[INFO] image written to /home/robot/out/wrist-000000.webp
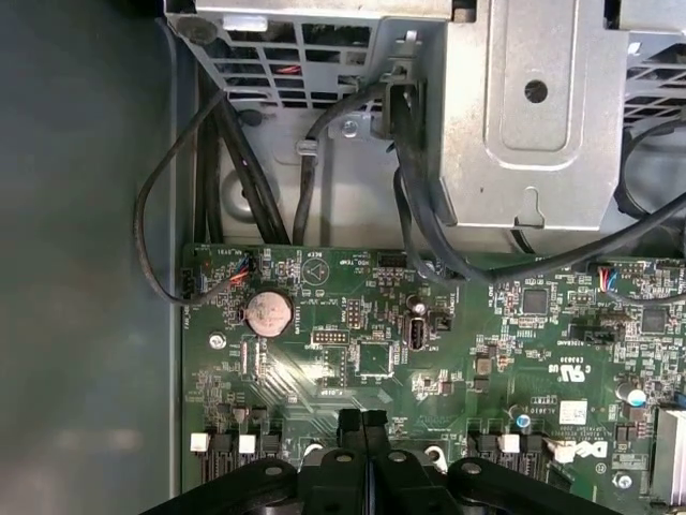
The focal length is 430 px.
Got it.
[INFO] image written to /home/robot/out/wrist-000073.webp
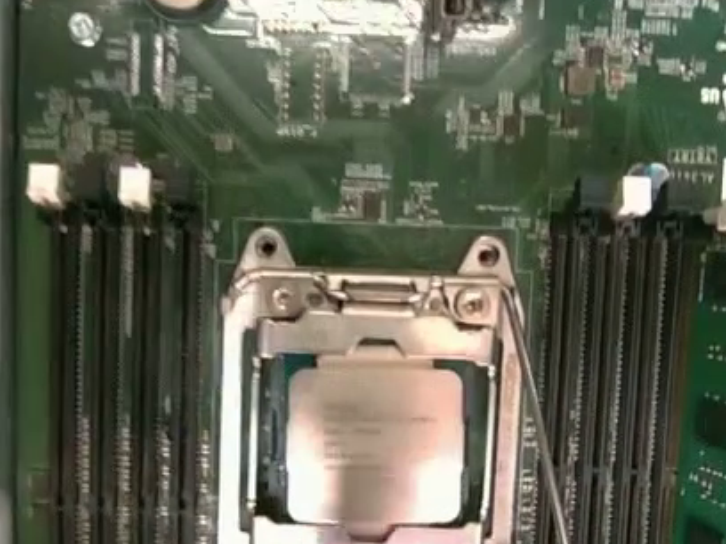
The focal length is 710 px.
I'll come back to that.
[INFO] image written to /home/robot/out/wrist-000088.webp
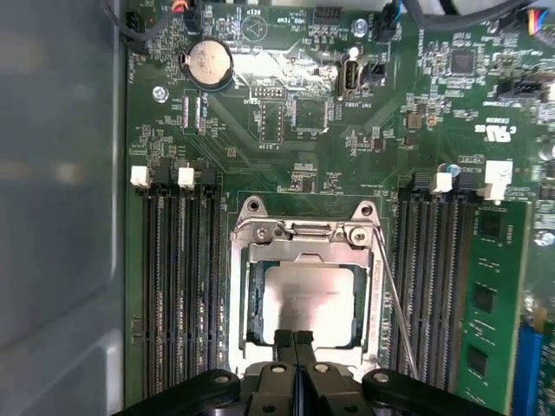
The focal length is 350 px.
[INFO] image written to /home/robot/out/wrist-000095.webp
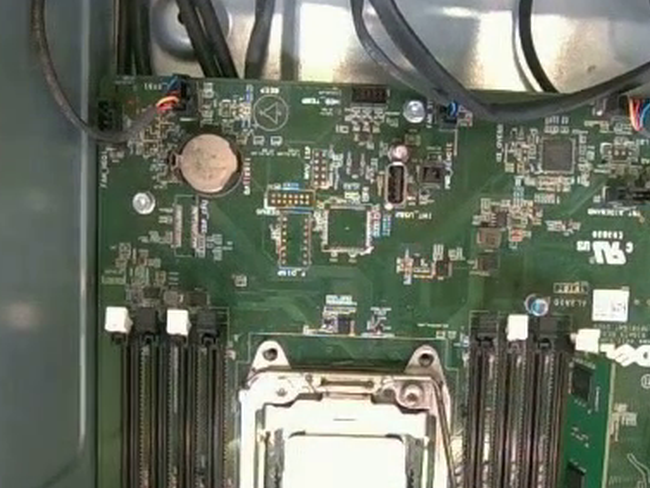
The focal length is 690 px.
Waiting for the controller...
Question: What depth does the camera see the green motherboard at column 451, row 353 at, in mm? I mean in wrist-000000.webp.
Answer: 198

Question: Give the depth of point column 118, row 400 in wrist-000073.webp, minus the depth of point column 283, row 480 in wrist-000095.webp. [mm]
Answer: -70

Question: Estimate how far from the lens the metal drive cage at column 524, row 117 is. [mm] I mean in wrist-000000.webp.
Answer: 110

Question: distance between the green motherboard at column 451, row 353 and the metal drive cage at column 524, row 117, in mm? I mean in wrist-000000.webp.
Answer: 119

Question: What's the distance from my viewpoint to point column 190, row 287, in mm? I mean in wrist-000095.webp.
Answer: 249

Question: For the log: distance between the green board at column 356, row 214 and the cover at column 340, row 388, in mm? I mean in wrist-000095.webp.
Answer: 62

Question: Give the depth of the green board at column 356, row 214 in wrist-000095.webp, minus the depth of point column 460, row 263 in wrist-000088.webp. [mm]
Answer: 76

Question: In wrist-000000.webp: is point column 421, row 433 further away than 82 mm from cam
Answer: yes

